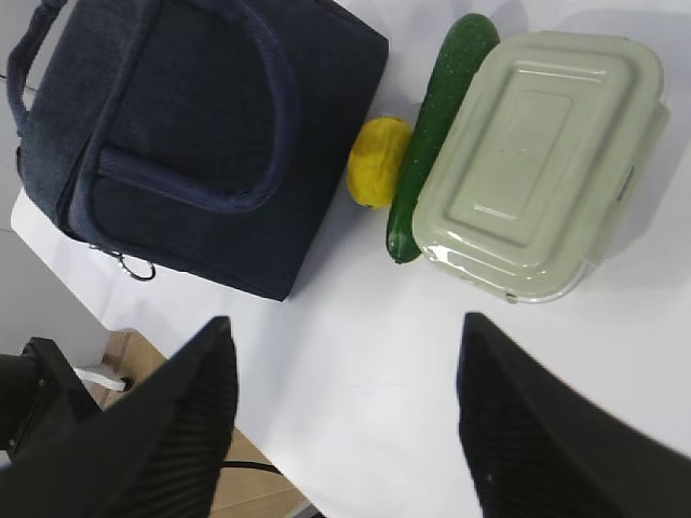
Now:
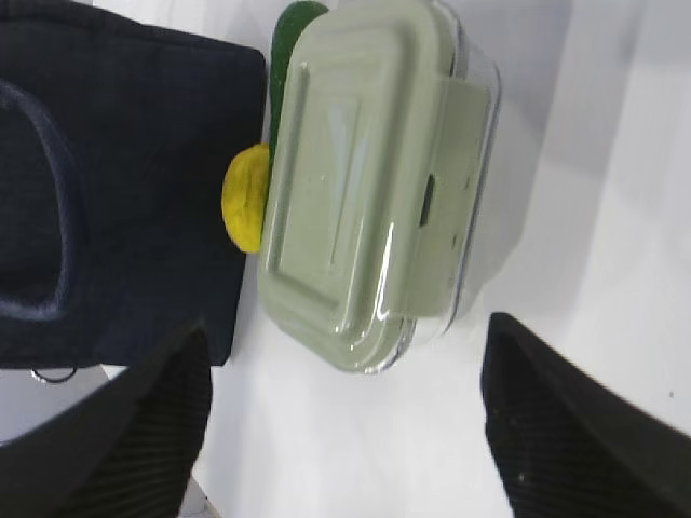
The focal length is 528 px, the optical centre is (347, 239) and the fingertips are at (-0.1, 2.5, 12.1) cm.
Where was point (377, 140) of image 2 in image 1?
[594, 133]
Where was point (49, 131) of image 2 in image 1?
[274, 52]
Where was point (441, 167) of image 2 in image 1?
[639, 162]
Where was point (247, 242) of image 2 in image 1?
[371, 194]
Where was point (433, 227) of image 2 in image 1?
[622, 203]
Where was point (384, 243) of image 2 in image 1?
[583, 208]
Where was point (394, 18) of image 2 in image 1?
[624, 53]
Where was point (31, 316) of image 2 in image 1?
[212, 205]
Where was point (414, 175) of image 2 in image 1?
[622, 164]
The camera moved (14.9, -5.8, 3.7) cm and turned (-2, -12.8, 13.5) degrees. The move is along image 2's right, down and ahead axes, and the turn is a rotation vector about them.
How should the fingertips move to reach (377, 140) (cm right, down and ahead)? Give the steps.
In image 1: (594, 133)
Lens distortion: small
With the camera's turn undone = (594, 133) rotated by (2, 12.8, -13.5) degrees = (719, 19)
Shift in x = 719 - 377 = 342 px
Pixels from centre = 719 - 347 = 372 px
Depth = (focal length * move right - pixels from centre * move ahead) / shift = (528 * 14.9 - 372 * 3.7) / 342 = (7867.2 - 1376.4) / 342 = 6490.8 / 342 = 19.0 cm
Right of the camera = (x - centre x) * depth / focal length = (377 - 347) * 19.0 / 528 = 1.1 cm
Down from the camera = (y - centre y) * depth / focal length = (140 - 239) * 19.0 / 528 = -3.6 cm
Offset = (right, down, depth) - fingertips = (1.1, -3.6, 19.0) - (-0.1, 2.5, 12.1) = (1.2, -6.1, 6.9) cm
If I closed now, would that point be between the fingertips? no
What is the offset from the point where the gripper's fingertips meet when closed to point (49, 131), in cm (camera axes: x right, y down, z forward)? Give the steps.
In image 1: (274, 52)
Lens distortion: small
With the camera's turn undone = (274, 52) rotated by (2, 12.8, -13.5) degrees = (348, 43)
Shift in x = 348 - 49 = 299 px
Pixels from centre = 348 - 347 = 1 px
Depth = (focal length * move right - pixels from centre * move ahead) / shift = (528 * 14.9 - 1 * 3.7) / 299 = (7867.2 - 3.7) / 299 = 7863.5 / 299 = 26.3 cm
Right of the camera: about -14.7 cm
Down from the camera: about -5.3 cm
Offset = (right, down, depth) - fingertips = (-14.7, -5.3, 26.3) - (-0.1, 2.5, 12.1) = (-14.6, -7.8, 14.2) cm
If I closed now, would that point be between the fingertips? no
